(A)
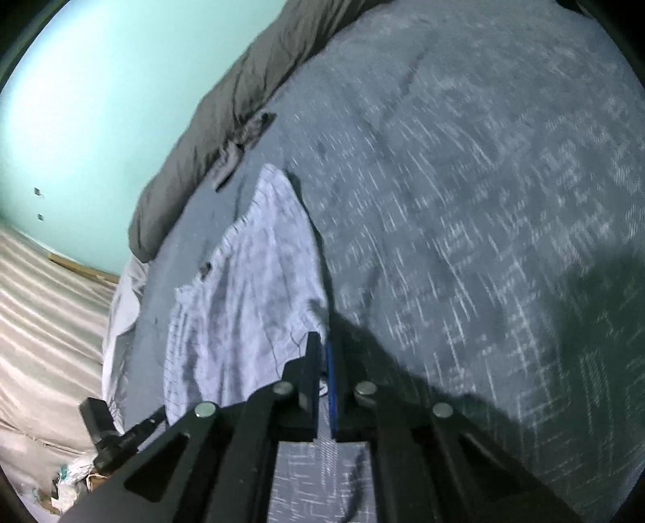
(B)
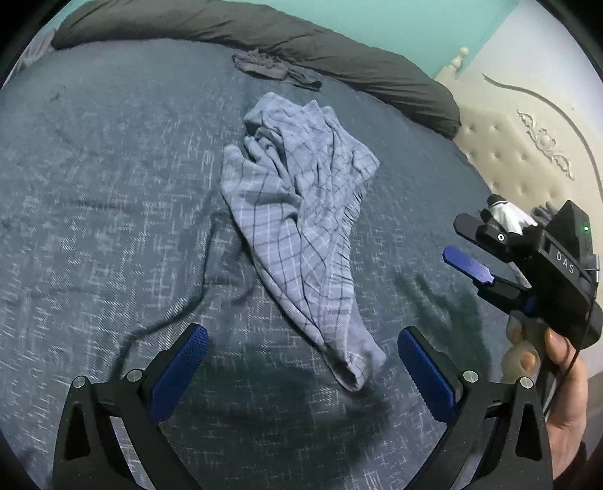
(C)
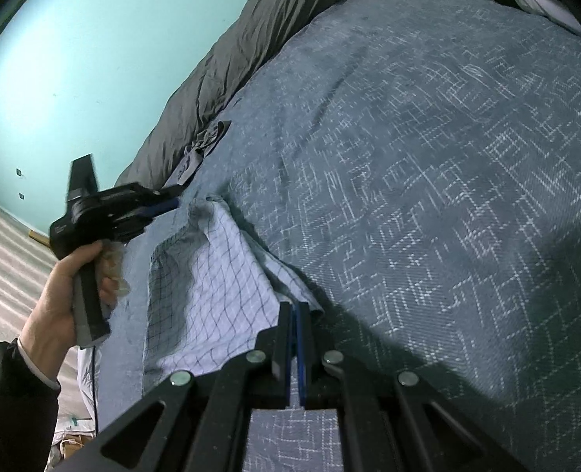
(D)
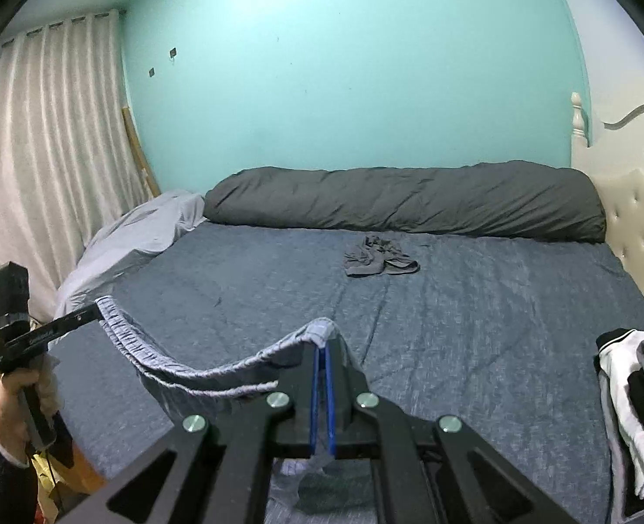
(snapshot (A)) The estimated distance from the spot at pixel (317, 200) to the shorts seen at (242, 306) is 11.0cm.
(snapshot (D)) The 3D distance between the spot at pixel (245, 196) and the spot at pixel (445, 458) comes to 127.8cm.
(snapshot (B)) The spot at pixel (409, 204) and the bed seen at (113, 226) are 37.0cm apart.
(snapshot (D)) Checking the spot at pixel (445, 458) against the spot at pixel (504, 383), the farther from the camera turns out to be the spot at pixel (504, 383).
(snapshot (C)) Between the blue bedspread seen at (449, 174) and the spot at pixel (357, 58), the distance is 22.1cm.
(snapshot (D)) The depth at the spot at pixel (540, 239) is 70.9cm.
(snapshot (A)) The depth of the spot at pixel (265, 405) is 6.9cm.
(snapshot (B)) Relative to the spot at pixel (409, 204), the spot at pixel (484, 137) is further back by 35.7cm.
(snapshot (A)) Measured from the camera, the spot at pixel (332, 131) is 21.9cm away.
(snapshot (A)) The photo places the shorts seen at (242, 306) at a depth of 20.6cm.
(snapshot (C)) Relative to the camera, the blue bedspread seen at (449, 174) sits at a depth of 10.0cm.
